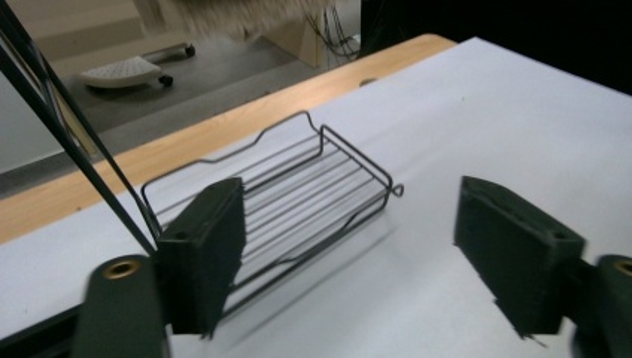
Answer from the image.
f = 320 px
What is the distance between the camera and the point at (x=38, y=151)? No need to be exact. about 117cm
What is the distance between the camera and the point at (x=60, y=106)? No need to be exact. about 115cm
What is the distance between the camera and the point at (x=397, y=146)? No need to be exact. about 41cm
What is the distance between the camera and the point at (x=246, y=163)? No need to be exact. about 39cm
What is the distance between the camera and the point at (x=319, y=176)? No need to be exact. about 37cm
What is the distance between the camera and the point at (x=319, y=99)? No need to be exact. about 52cm
